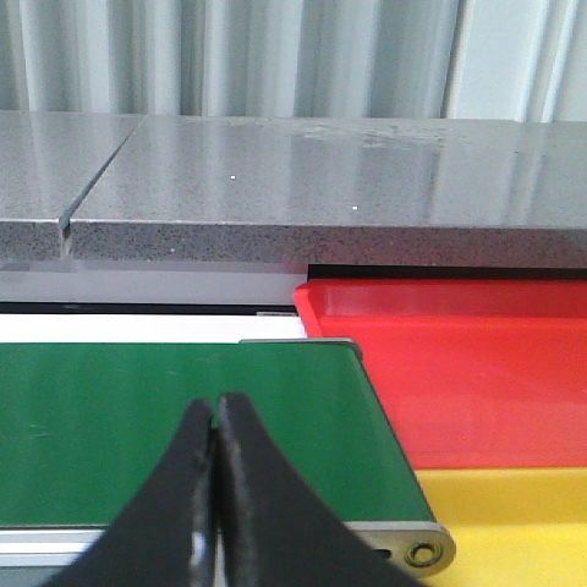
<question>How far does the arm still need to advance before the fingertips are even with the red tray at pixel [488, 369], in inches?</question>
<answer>Approximately 12.7 inches.</answer>
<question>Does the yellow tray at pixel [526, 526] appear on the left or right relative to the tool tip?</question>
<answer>Pretty sure it's right.</answer>
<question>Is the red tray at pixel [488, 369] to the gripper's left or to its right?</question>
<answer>Hmm, right.</answer>
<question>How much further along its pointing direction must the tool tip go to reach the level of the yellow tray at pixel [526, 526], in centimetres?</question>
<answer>15.7 centimetres.</answer>
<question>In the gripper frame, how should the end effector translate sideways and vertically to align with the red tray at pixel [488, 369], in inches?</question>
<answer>To center the red tray at pixel [488, 369] on the tool axis, the gripper moves 8.6 inches to the right and 6.4 inches down.</answer>
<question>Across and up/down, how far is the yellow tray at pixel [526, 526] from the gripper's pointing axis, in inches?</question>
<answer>You'd move 6.6 inches to the right and 6.5 inches down.</answer>
